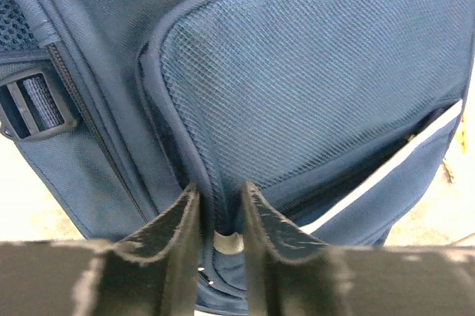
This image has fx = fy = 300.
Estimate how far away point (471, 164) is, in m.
0.487
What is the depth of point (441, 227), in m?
0.446
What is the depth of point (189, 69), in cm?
11.4
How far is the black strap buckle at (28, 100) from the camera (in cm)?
14.4
